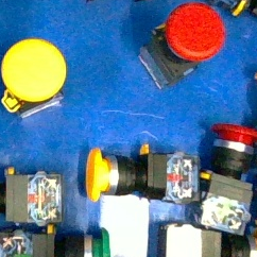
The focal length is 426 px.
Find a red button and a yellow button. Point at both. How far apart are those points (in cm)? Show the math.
Red button: at (196, 32), depth ≈ 26.1 cm
Yellow button: at (33, 67), depth ≈ 25.0 cm
Offset in the image plane ≈ 10.2 cm
Depth offset = 26.1 - 25.0 = 1.1 cm
Straight-line distance = √(offset in the image plane² + depth offset²) = √(10.2² + 1.1²) = 10.3 cm
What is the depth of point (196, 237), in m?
0.272
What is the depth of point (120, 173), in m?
0.275
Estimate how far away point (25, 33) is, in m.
0.316
